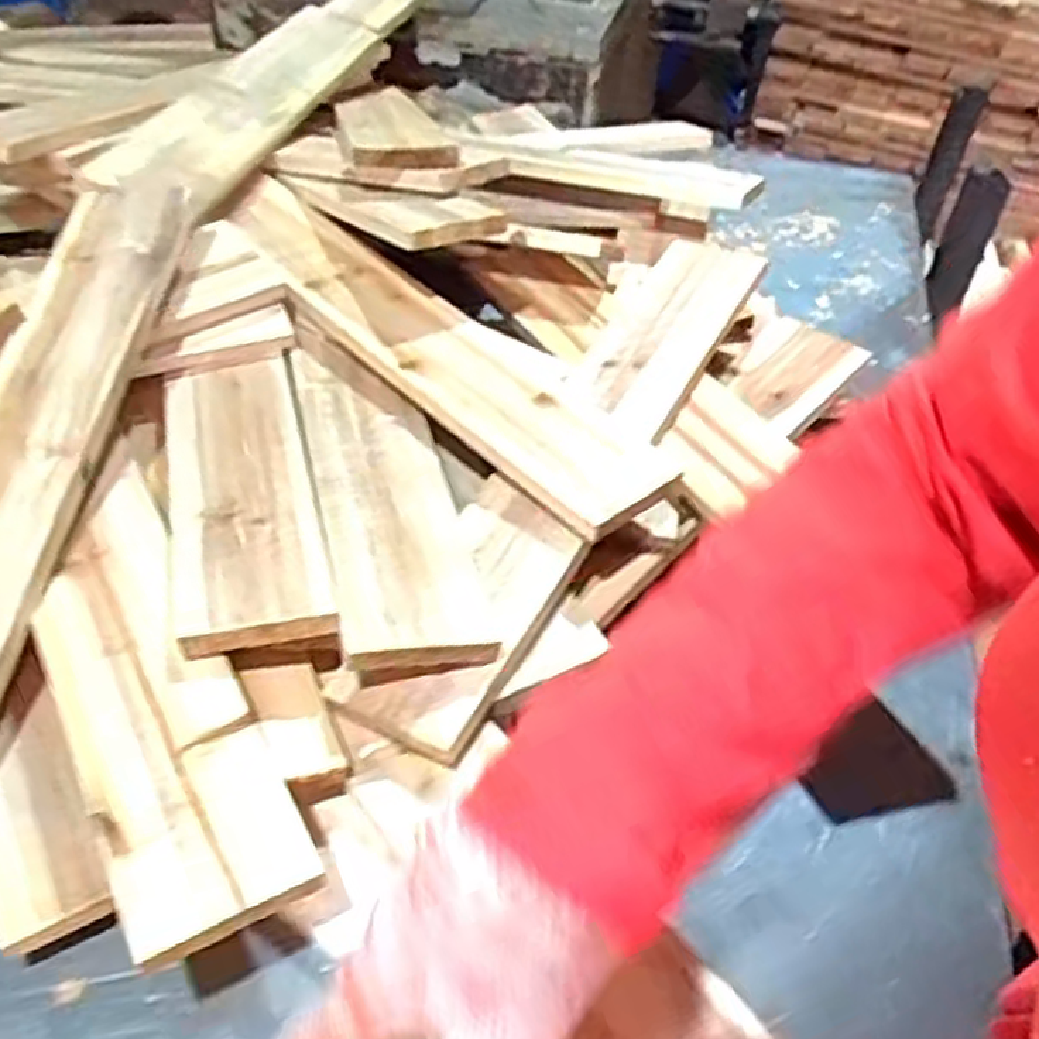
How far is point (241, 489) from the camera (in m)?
0.578
